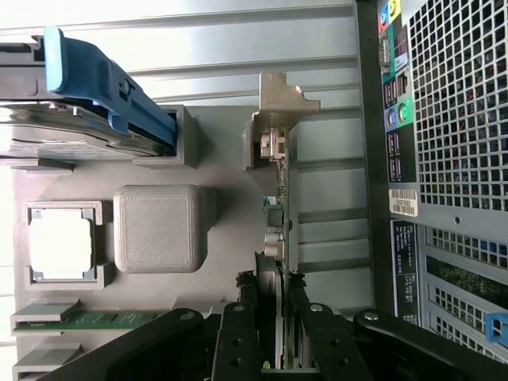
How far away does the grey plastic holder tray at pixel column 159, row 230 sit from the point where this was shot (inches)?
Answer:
3.9
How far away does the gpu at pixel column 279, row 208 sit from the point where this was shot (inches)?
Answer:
6.4
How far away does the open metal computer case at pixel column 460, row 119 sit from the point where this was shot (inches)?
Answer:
5.8
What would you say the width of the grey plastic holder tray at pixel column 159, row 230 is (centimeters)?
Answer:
3.2
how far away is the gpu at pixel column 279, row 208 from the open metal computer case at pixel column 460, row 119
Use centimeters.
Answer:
9.8
